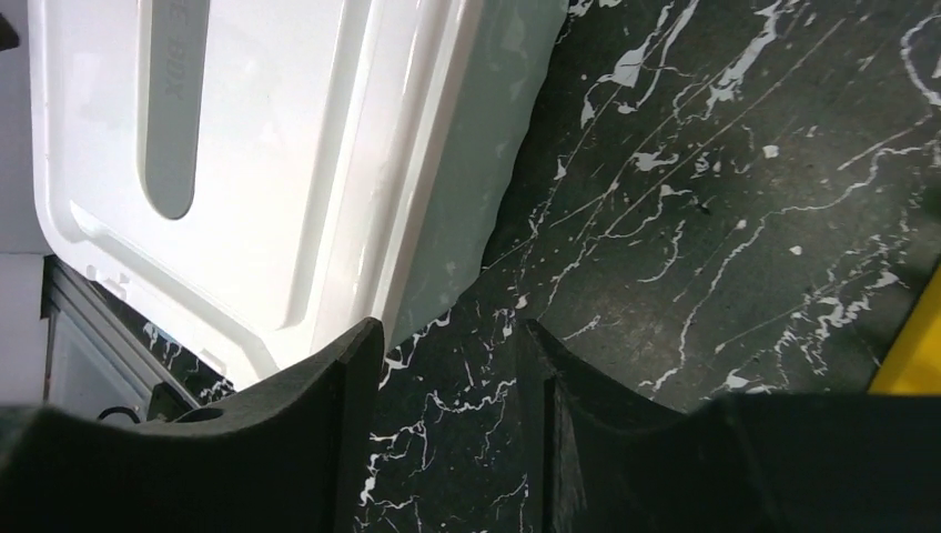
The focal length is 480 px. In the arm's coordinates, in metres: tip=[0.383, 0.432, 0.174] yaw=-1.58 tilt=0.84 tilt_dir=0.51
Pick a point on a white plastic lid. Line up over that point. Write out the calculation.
White plastic lid: at (243, 117)
Spot straight below the gripper: (579, 264)
Error right in the image: about -0.072 m
Error up in the image: about 0.067 m
Image right, in the arm's axes = (cos(yaw), sin(yaw)) = (cos(-1.58), sin(-1.58)) = (-0.009, -1.000)
Image up, in the arm's axes = (-sin(yaw), cos(yaw)) = (1.000, -0.009)
Move = error right * image right + error up * image up = -0.072 * (-0.009, -1.000) + 0.067 * (1.000, -0.009) = (0.068, 0.071) m
Target = tip + move = (0.383, 0.432) + (0.068, 0.071) = (0.451, 0.503) m
Distance to move = sqrt(0.068^2 + 0.071^2) = 0.098 m
Lined up before moving (within 0.02 m)? 0.098 >= 0.02, so no
